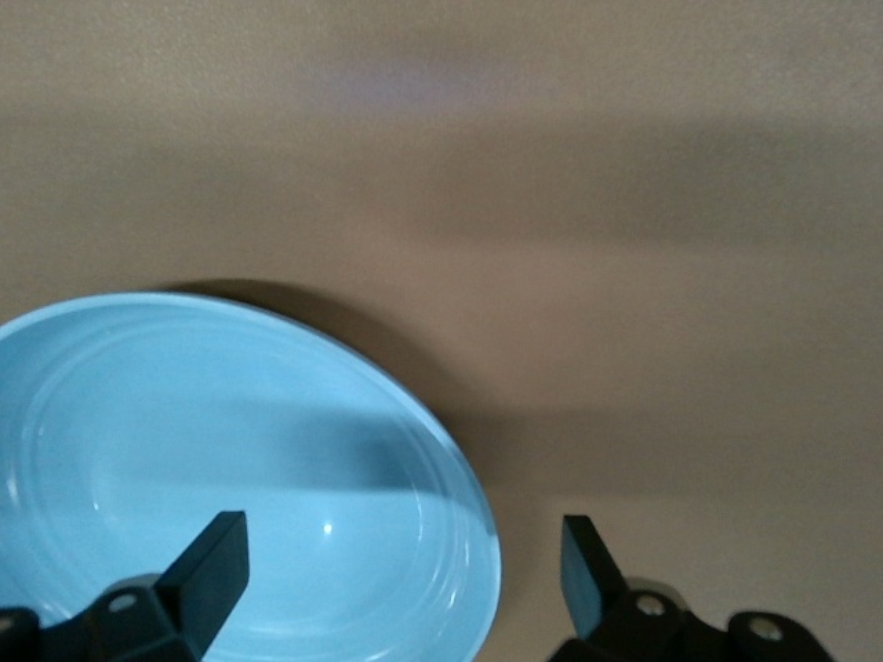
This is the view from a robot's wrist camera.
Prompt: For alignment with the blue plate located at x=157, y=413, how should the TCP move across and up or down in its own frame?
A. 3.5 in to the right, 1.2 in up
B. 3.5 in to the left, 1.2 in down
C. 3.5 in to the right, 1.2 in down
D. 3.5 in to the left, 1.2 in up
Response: D

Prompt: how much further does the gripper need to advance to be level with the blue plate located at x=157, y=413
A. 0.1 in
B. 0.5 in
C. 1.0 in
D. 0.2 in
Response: C

